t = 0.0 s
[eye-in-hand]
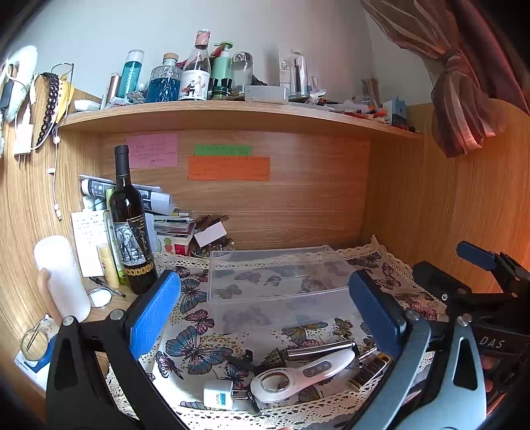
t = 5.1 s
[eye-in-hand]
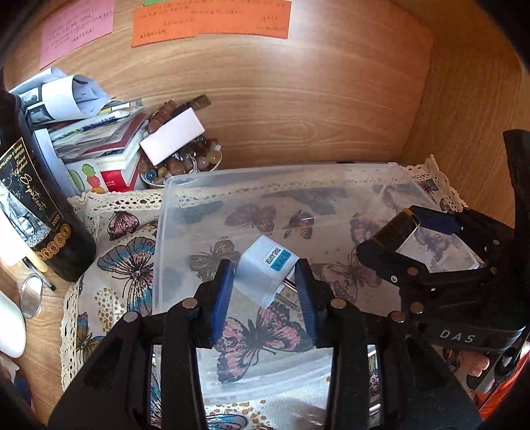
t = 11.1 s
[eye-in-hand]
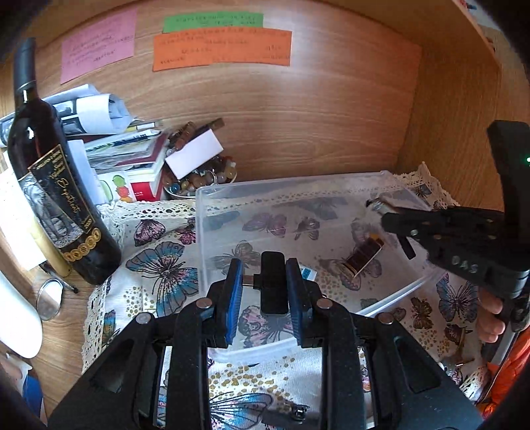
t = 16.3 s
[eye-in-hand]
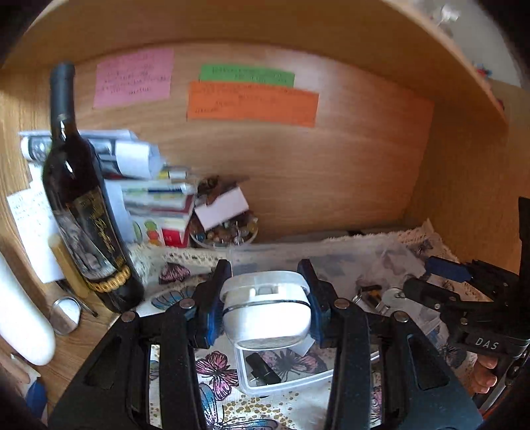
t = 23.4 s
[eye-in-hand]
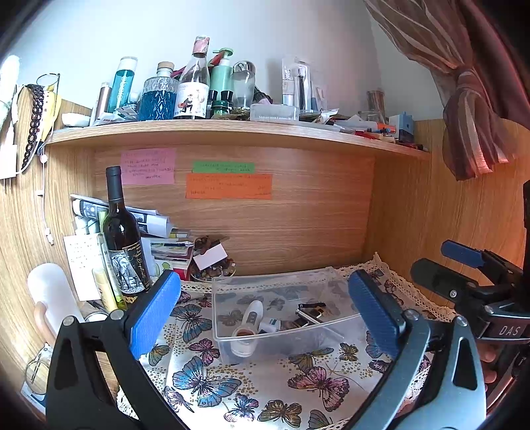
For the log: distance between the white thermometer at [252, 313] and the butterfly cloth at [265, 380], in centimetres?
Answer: 14.0 centimeters
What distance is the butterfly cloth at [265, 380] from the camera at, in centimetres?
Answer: 21.9 centimeters
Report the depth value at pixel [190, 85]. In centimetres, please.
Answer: 23.9 centimeters
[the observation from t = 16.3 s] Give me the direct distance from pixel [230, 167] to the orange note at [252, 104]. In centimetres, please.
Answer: 10.9 centimeters
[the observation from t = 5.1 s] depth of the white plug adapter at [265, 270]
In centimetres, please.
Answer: 10.8 centimeters
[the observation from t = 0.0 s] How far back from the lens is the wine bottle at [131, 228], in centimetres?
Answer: 30.0 centimeters
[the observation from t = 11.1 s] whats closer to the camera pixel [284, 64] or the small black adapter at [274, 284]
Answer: The small black adapter at [274, 284]
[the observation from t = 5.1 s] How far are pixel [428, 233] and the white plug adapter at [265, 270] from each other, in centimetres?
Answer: 27.1 centimeters
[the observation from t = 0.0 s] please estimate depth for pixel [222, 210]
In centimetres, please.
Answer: 52.2 centimeters
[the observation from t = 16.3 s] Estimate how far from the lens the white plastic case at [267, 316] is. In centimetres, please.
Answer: 7.3 centimeters
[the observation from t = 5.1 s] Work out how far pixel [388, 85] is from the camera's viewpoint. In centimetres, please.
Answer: 26.7 centimeters
